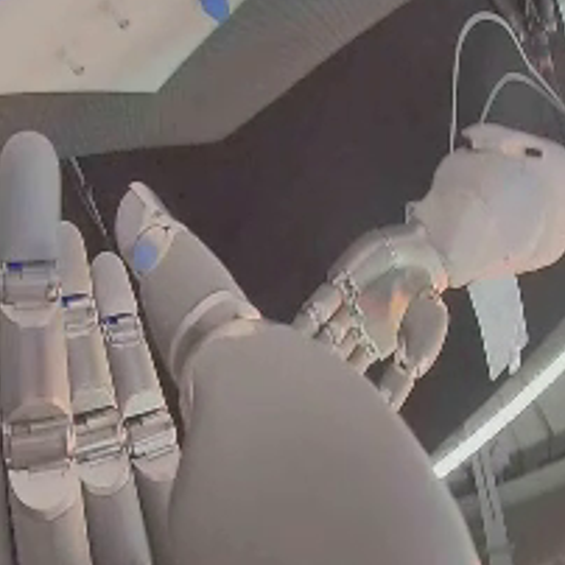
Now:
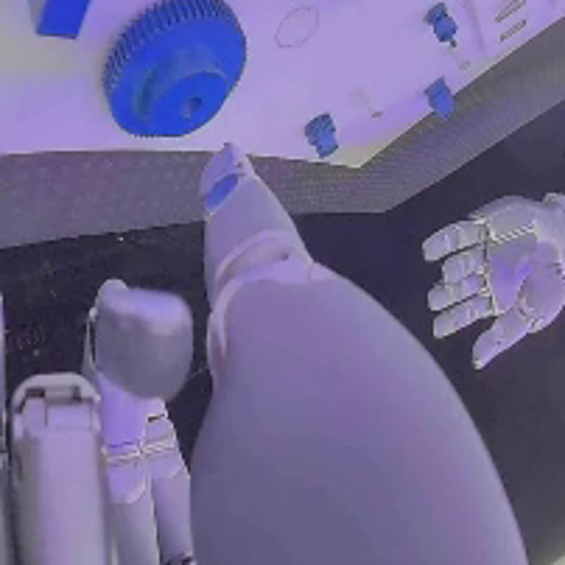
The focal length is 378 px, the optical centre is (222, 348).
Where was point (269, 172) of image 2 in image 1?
[35, 110]
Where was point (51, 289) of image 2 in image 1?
out of view
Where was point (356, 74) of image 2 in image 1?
out of view
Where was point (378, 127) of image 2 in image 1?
[154, 43]
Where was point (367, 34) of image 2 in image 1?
out of view
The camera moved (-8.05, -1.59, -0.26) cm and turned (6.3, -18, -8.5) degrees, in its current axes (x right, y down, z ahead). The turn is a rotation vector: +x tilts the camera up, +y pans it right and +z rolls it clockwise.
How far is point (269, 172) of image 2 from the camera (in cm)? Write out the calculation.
Match in image 1: (35, 110)
Lens distortion: too large to triangulate
Estimated depth ≈ 31.1 cm
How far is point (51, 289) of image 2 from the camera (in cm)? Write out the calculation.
Match in image 1: out of view, so can't triangulate
Estimated depth ≈ 71.2 cm
